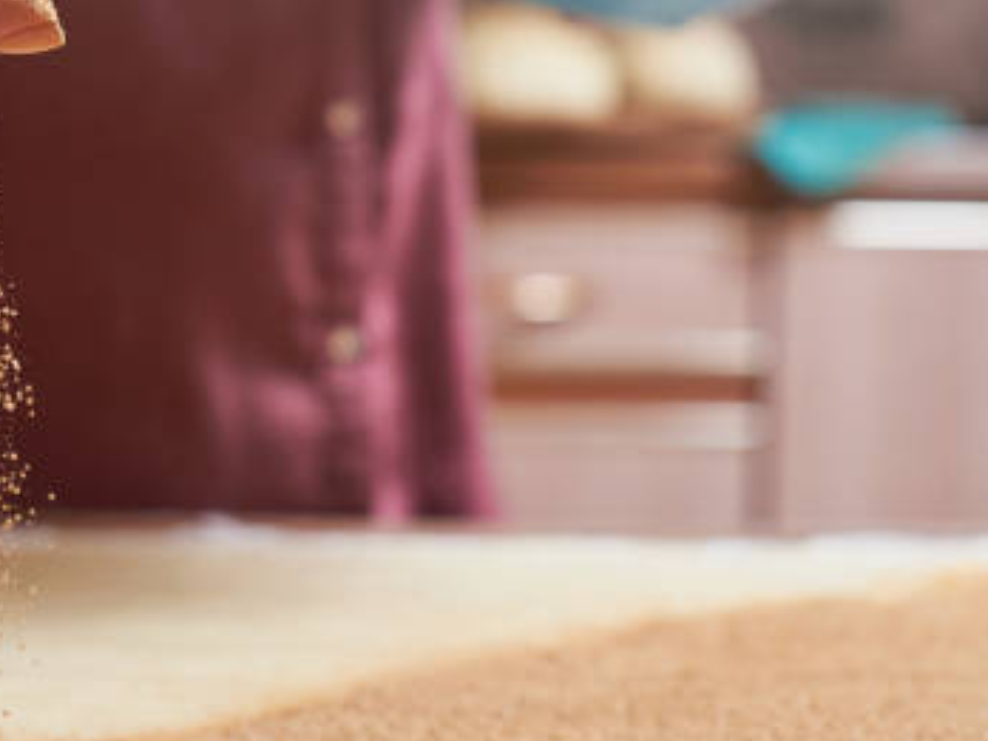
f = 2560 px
what depth is the dough ball seen at 535,66 at
(in m) Digits only.
1.72
Find the distance between the cabinet drawer seen at 620,291 and the camera. (in m) Digits only.
1.71
Figure out the length of the dough ball seen at 535,66. (in m) Digits only.
0.11
